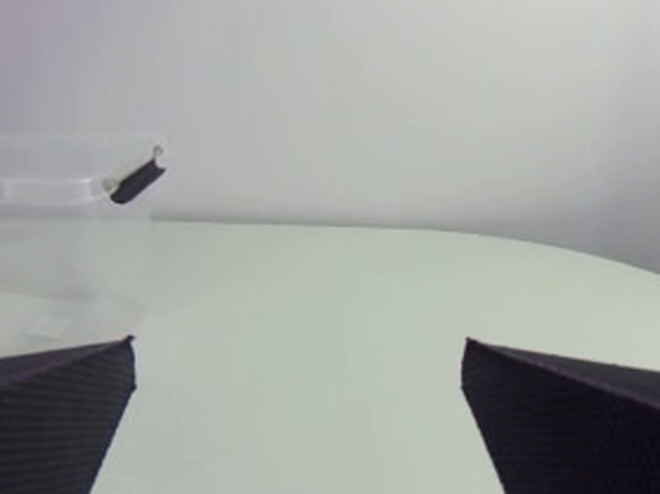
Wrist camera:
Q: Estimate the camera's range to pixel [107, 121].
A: Pixel [107, 121] sits about 752 mm away.
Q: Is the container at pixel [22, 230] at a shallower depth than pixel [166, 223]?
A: Yes.
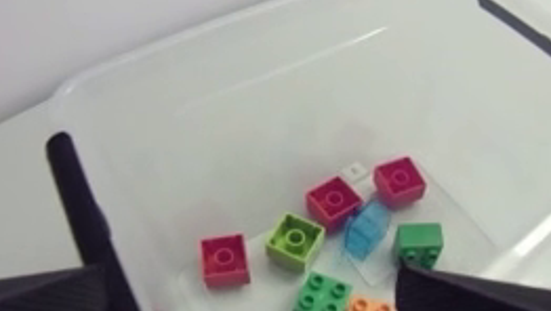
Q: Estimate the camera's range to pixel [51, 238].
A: Pixel [51, 238] sits about 365 mm away.
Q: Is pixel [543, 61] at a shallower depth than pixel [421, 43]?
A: Yes.
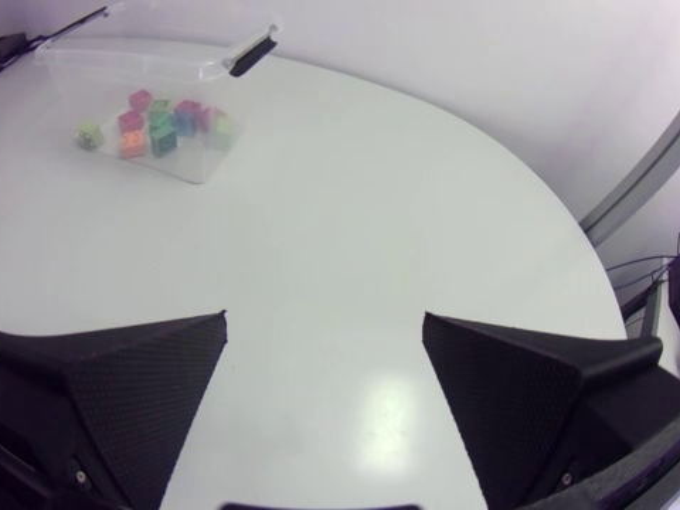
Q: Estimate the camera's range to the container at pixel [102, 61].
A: The container at pixel [102, 61] sits about 202 mm away.
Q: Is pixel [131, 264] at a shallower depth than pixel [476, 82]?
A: Yes.
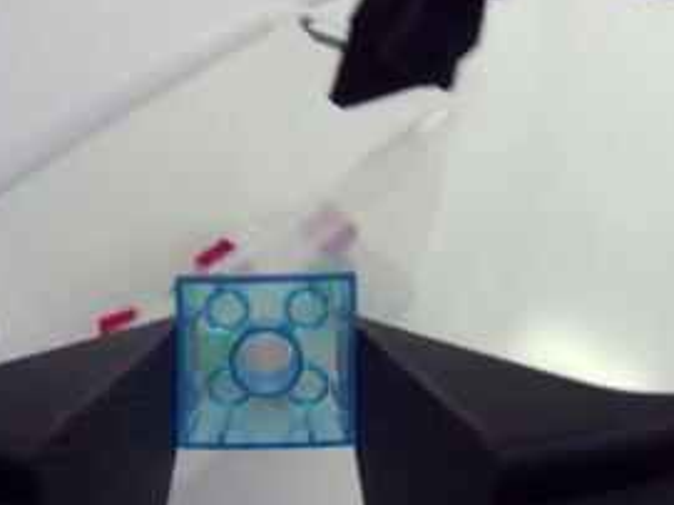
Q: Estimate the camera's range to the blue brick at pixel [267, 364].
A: The blue brick at pixel [267, 364] sits about 102 mm away.
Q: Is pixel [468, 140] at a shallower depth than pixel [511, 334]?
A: No.
